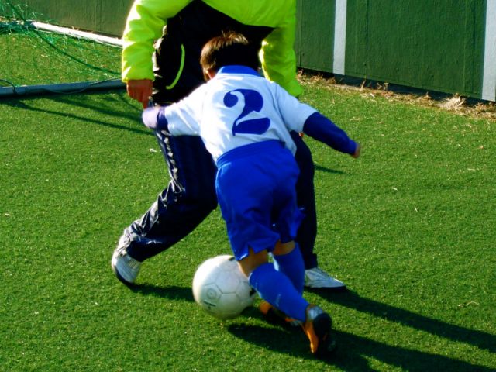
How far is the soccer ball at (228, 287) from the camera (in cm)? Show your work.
Edges: (203, 262), (236, 316)
Actual size ≈ 29.0 cm
Size in the image = sqrt((236 - 203)^2 + (316 - 262)^2) = 63 px
Focal length ≈ 1780 px
Distance = focal length * actual size / size in the image = 1780 * 29.0 / 63 = 819.4 cm
